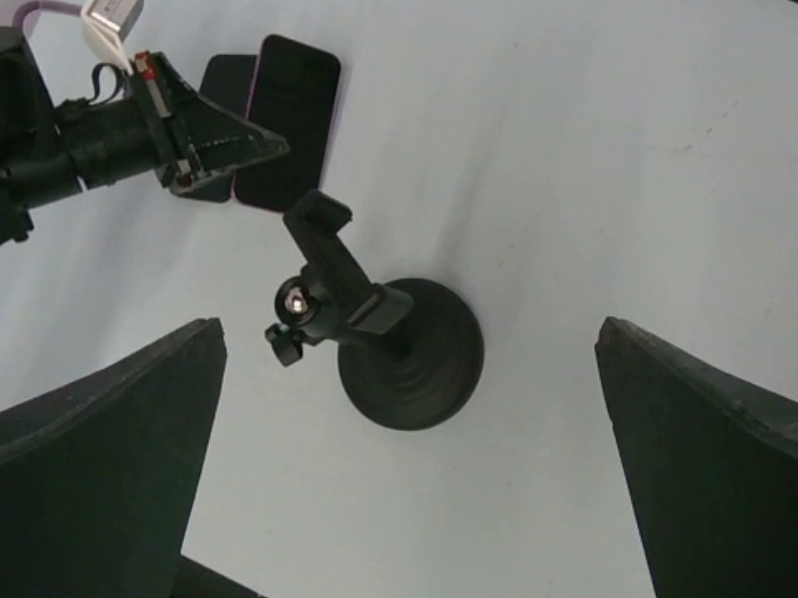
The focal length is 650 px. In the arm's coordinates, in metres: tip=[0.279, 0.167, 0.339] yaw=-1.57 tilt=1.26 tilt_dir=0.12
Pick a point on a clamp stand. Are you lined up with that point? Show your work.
Clamp stand: pixel (409, 338)
Spot straight below the gripper: (583, 435)
Gap right in the image ≈ -0.117 m
Gap up in the image ≈ 0.072 m
Image right, in the arm's axes = (cos(yaw), sin(yaw)) = (cos(-1.57), sin(-1.57)) = (0.001, -1.000)
Image up, in the arm's axes = (-sin(yaw), cos(yaw)) = (1.000, 0.001)
Move = gap right × image right + gap up × image up = -0.117 × (0.001, -1.000) + 0.072 × (1.000, 0.001) = (0.072, 0.117) m
Goal = tip + move = (0.279, 0.167) + (0.072, 0.117) = (0.351, 0.284) m
Length of the move = √(0.072² + 0.117²) = 0.137 m
Lined up (within 0.02 m)? 0.137 ≥ 0.02, so no
